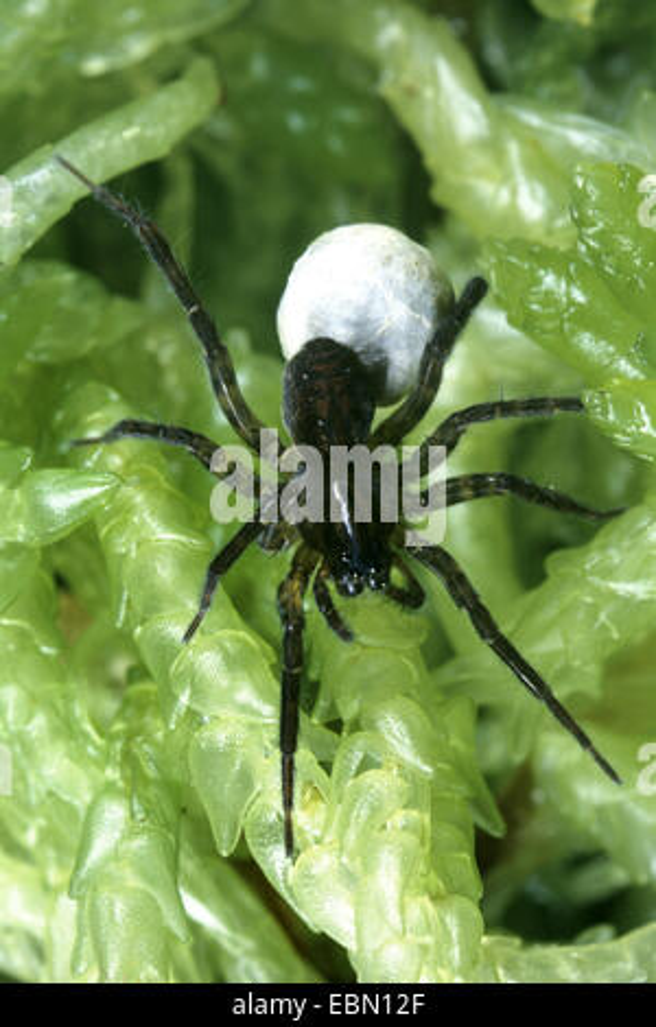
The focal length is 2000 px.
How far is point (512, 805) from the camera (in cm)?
4.7
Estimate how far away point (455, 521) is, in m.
0.048
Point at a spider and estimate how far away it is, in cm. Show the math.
Position in the image: (346, 420)
Edge pixels: (64, 158), (615, 781)
Size in pixels = sqrt((615 - 64)^2 + (781 - 158)^2) = 832 px
True size: about 1.9 cm
Depth = focal length * true size / size in pixels = 2000 * 1.9 / 832 = 4.6 cm
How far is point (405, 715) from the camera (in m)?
0.040
